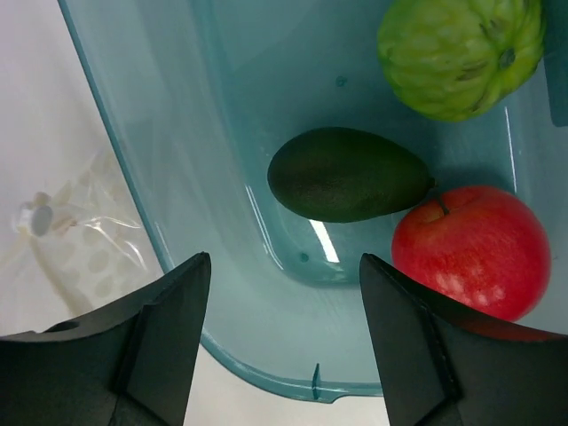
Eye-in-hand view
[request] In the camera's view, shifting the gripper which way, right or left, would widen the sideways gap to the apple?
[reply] Left
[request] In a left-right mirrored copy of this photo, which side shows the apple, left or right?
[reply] Left
